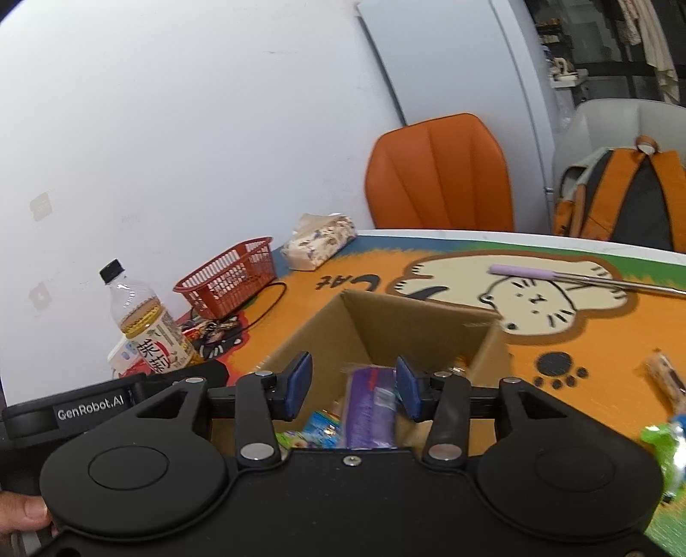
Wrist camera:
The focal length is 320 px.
1. Depth order question: does point 438,207 come after point 296,252 going away from the camera? Answer in JSON.
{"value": true}
2. Based on this photo, what's the distance between point 142,291 and point 368,354? Answer in millimeters. Answer in JSON.
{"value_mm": 269}
3. depth from camera for point 321,34
Answer in millimeters. Answer in JSON.
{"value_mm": 822}
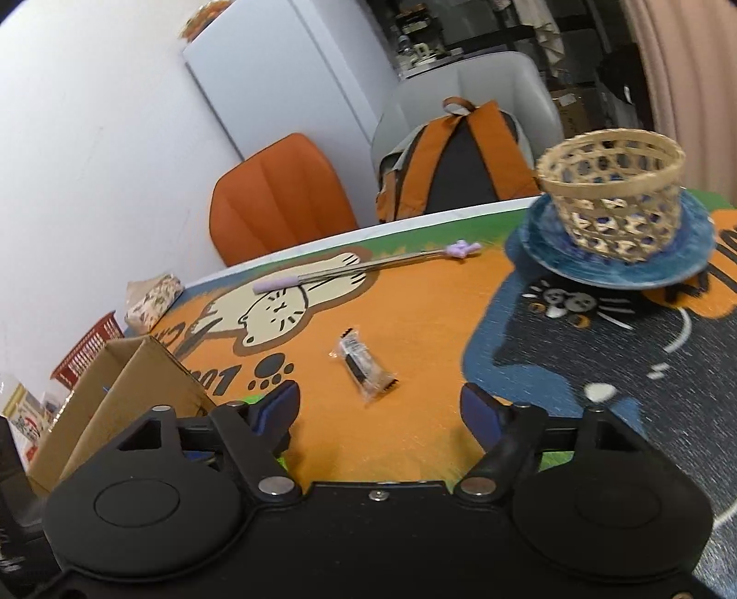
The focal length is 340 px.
4. Depth order question: does point 645,118 come after point 449,90 going away from the camera? Answer in JSON.
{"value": true}
5. Based on this photo, what's the distance between point 449,90 and point 645,118? Answer in millimeters. Answer in JSON.
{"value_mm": 1030}
6. depth from camera for point 604,376
Answer in millimeters. Answer in JSON.
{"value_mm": 160}
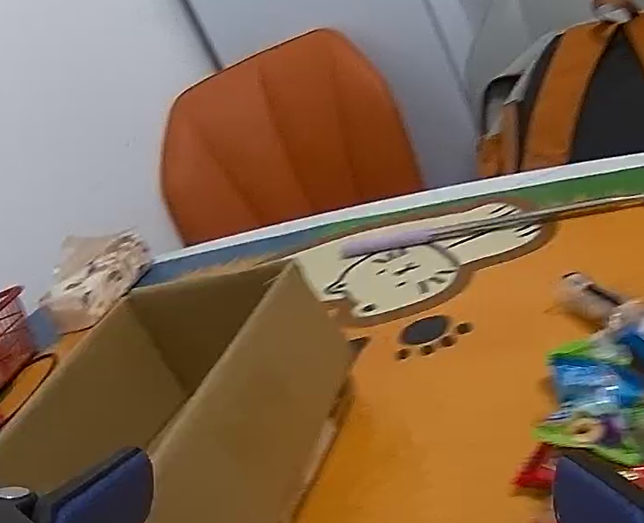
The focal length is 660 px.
7. Depth order question: does point 521,160 come after point 347,481 going away from the camera? Answer in JSON.
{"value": true}
8. Based on this photo, what's the distance between point 521,160 and point 347,481? Answer in millimeters. Answer in JSON.
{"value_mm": 579}
9. depth from camera for point 157,489
Answer in millimeters. Answer in JSON.
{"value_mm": 256}
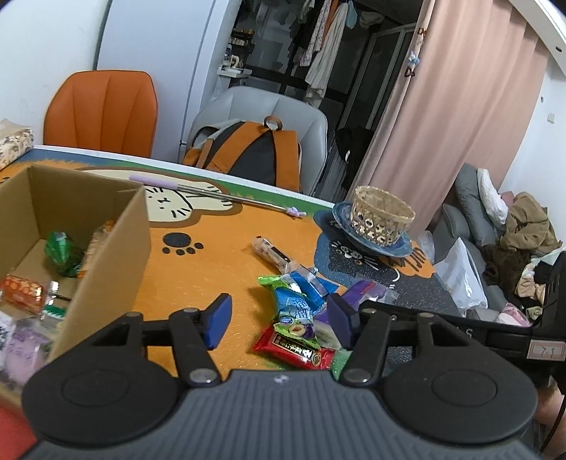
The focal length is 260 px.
10. Depth order question: does point 201,308 come after point 221,110 going away from the camera? Answer in JSON.
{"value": false}
11. Based on this photo, what's the distance between point 348,85 and point 201,308? Answer in millimeters. Answer in JSON.
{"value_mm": 3328}
12. depth from camera for point 100,63
Answer in millimeters. Answer in JSON.
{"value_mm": 736}
